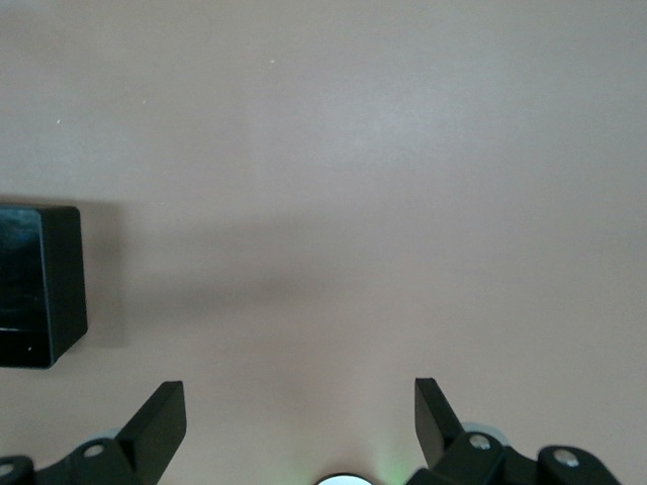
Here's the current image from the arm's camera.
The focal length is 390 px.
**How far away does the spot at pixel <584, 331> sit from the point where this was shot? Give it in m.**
0.653 metres

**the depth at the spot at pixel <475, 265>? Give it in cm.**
63.4 centimetres

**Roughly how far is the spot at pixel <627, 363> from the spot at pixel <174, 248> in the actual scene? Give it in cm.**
78.9 centimetres

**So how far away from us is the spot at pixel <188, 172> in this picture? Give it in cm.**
61.4 centimetres

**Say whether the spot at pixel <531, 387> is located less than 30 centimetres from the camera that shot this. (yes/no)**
no

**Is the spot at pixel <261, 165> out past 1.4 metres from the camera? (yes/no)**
no

